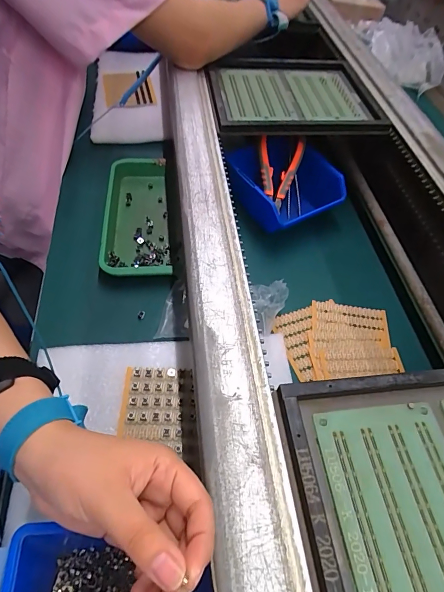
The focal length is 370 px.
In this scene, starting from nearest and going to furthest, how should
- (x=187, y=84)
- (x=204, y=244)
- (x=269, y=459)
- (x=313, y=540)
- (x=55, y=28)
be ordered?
(x=313, y=540) → (x=269, y=459) → (x=204, y=244) → (x=55, y=28) → (x=187, y=84)

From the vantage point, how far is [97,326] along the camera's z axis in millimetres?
435

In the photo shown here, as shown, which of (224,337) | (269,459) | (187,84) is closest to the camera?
(269,459)

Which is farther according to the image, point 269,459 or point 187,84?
point 187,84

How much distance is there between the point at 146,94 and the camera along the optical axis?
653 mm

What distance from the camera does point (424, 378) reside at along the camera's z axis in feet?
0.859

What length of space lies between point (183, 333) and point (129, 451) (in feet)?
0.611

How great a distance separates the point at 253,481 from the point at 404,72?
2.654ft

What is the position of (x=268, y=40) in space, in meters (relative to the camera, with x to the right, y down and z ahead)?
(0.085, -0.465, 0.666)

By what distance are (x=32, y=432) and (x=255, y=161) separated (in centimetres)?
41.7

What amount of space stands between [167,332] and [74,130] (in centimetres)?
34.2

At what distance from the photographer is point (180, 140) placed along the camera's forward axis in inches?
16.10

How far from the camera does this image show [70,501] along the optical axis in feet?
0.620

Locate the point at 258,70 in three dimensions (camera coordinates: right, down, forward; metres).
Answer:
(0.055, -0.342, 0.555)

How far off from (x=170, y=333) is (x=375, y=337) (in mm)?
231

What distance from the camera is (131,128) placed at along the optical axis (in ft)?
1.991

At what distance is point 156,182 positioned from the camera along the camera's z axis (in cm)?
53.8

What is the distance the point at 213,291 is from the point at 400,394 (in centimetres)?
15.8

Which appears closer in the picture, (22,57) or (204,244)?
(204,244)

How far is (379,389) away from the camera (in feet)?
0.849

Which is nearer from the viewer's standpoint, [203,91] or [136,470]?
[136,470]

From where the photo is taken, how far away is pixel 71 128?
1.722 ft

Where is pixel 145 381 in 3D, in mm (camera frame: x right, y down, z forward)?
(-74, 82, 351)
